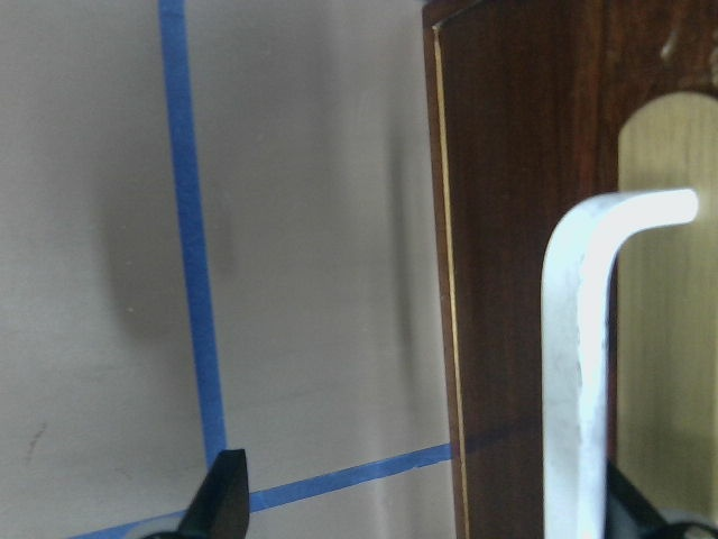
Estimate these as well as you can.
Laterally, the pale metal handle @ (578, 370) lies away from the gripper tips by 4 centimetres right.
